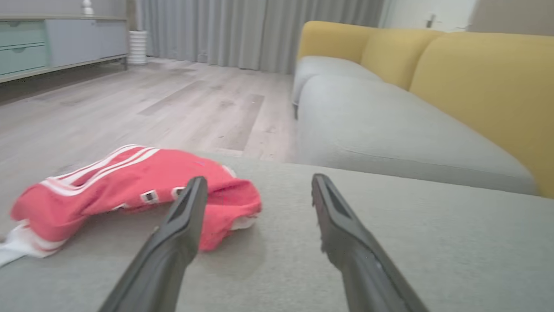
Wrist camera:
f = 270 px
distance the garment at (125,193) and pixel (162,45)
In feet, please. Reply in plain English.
Best guess: 13.1 feet.

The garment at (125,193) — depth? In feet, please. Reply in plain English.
Close to 0.9 feet.

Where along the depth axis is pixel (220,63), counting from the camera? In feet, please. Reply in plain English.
Looks like 12.2 feet.

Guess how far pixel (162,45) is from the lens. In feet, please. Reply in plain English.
I'd say 11.9 feet.

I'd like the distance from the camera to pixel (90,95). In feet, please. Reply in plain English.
Maybe 6.0 feet.

